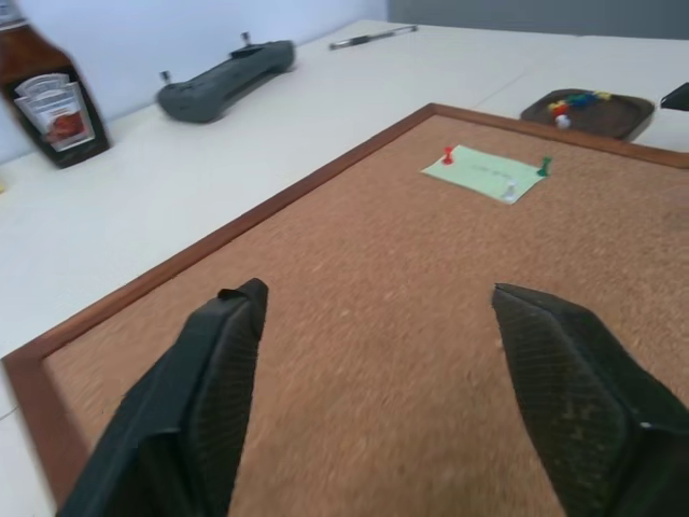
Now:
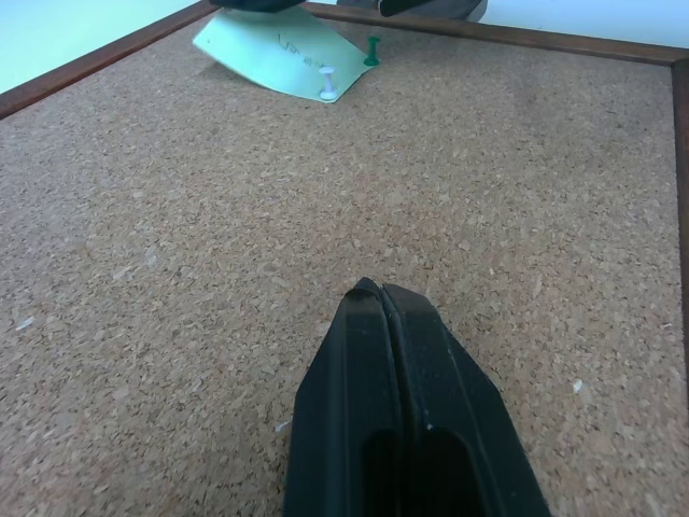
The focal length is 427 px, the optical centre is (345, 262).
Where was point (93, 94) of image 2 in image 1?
[355, 180]
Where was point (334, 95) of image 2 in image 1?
[513, 198]
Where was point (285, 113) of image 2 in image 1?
[479, 209]
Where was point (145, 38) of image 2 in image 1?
[383, 140]
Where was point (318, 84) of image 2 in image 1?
[501, 190]
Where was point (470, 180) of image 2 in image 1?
[603, 270]
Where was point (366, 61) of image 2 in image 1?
[539, 172]
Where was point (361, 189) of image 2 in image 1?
[526, 267]
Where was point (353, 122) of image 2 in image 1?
[525, 219]
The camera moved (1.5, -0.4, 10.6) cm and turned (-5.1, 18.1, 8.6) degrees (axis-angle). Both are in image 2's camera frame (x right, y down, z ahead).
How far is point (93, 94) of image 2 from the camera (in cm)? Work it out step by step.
Same point in image 1: (355, 180)
Lens distortion: small
Corrected for the turn = (355, 180) rotated by (5.1, -18.1, -8.6) degrees = (199, 145)
Parallax in x = 199 - 93 = 106 px
Pixels from centre = 199 - 345 = -146 px
Depth = (focal length * move right - pixels from centre * move ahead) / parallax = (427 * 1.5 - (-146) * 10.6) / 106 = (640.5 - (-1547.6)) / 106 = 2188.1 / 106 = 20.6 cm
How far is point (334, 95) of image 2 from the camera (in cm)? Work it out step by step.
Same point in image 1: (513, 198)
Lens distortion: small
Corrected for the turn = (513, 198) rotated by (5.1, -18.1, -8.6) degrees = (359, 150)
Parallax in y = 150 - 95 = 55 px
Pixels from centre = 150 - 262 = -112 px
Depth = (focal length * move down - pixels from centre * move ahead) / parallax = (427 * (-0.4) - (-112) * 10.6) / 55 = (-170.8 - (-1187.2)) / 55 = 1016.4 / 55 = 18.5 cm
